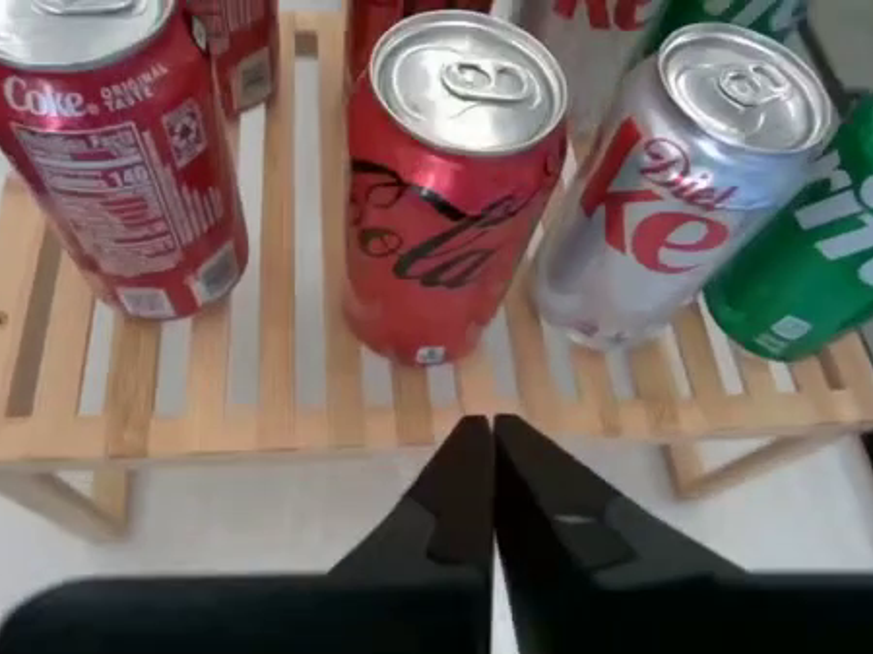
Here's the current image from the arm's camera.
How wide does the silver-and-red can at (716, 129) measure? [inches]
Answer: about 2.4 inches
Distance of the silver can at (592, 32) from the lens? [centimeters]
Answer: about 27.4 centimeters
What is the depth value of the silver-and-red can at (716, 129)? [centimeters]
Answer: about 17.8 centimeters
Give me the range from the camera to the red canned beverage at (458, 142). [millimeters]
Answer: about 159 millimeters
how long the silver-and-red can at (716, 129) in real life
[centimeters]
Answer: about 12.7 centimeters
